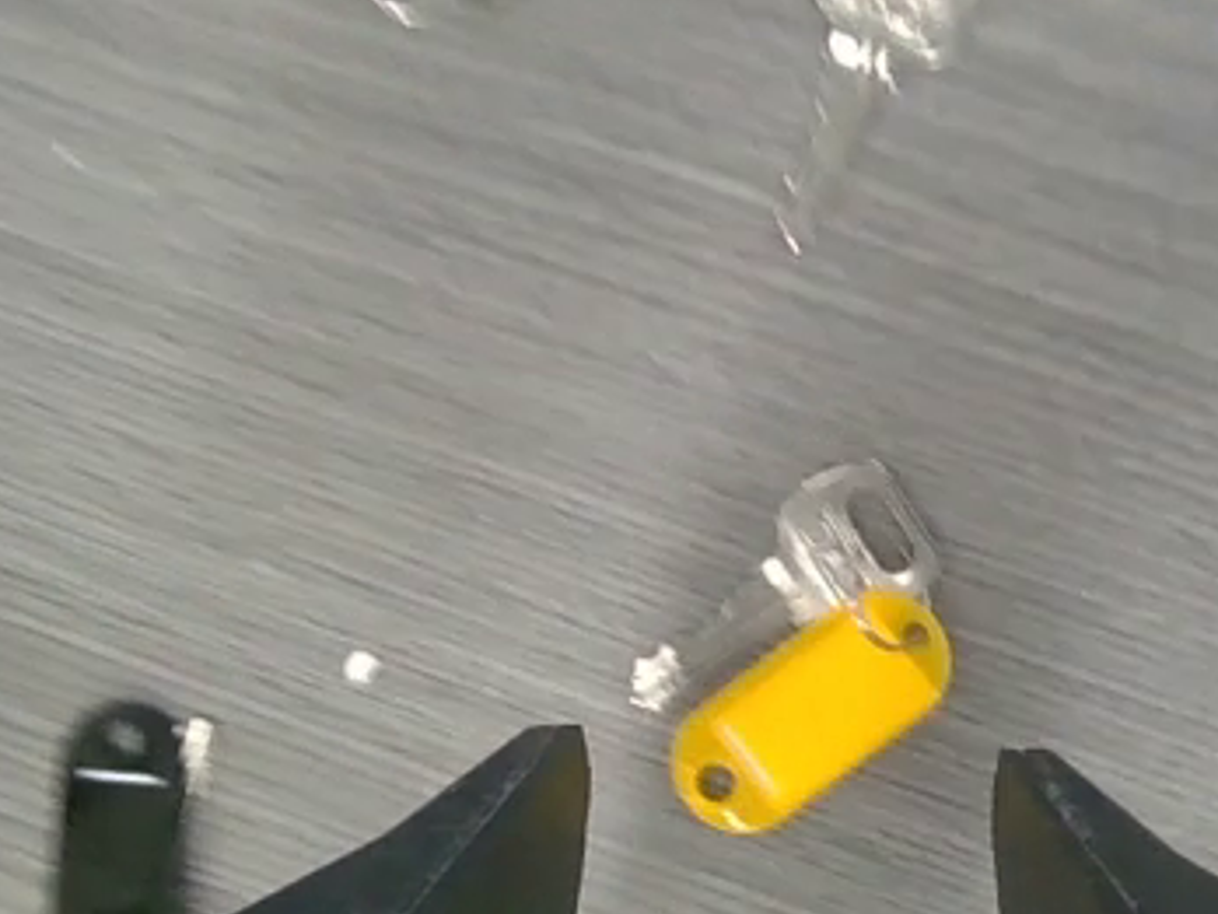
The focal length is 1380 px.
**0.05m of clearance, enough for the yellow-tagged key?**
yes

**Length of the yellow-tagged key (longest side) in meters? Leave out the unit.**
0.048

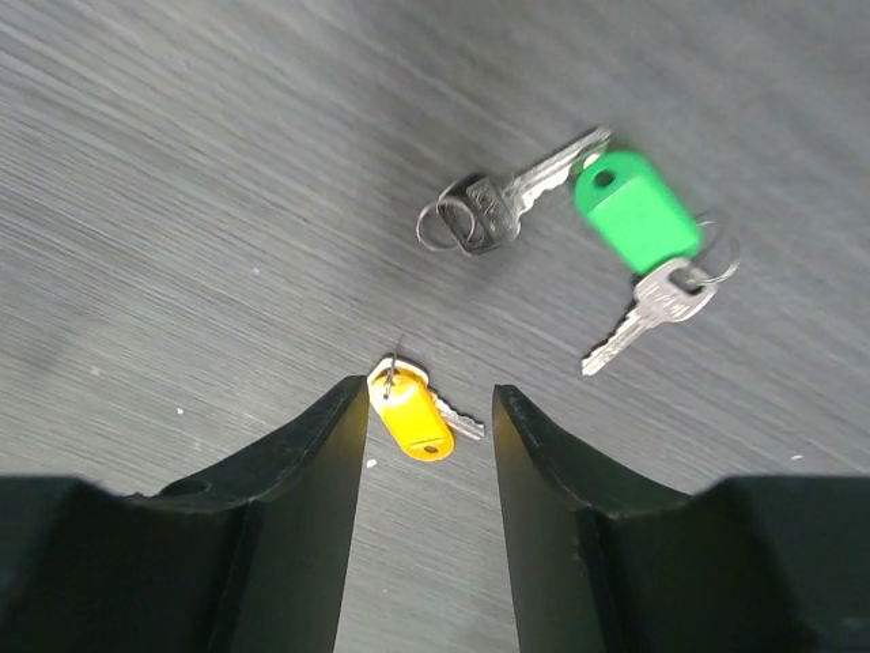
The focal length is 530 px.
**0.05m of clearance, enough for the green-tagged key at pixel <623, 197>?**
yes

